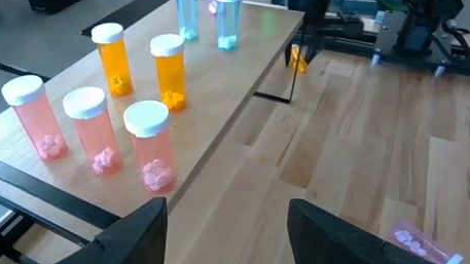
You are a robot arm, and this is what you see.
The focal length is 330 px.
<question>Swiping the pink bottle at (x=85, y=102) toward the gripper: right or left, from the camera's view?</question>
<answer>right</answer>
<question>Suppose the photo is turned upside down. Does the small orange plastic medicine bottle at (x=109, y=31) end up nearer the bottom than the pink bottle at (x=85, y=102)?</question>
<answer>yes</answer>
